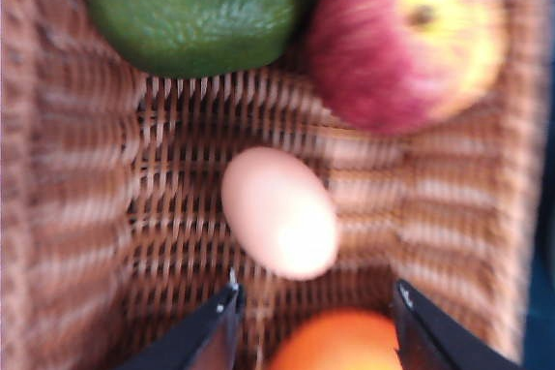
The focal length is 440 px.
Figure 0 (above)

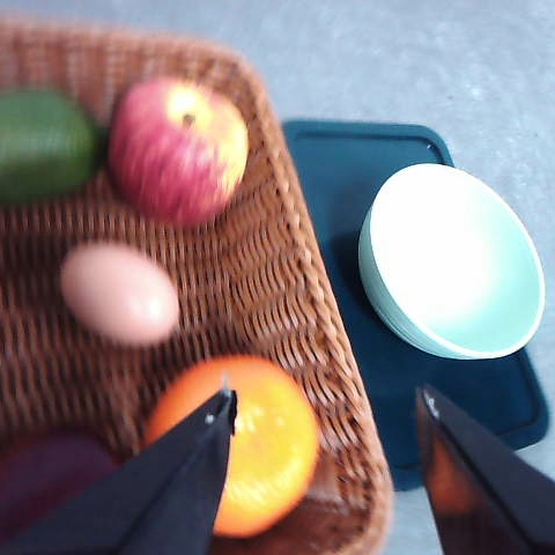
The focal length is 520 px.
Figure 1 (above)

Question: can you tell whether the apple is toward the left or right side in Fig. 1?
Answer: left

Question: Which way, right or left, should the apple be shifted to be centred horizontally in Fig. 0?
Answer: left

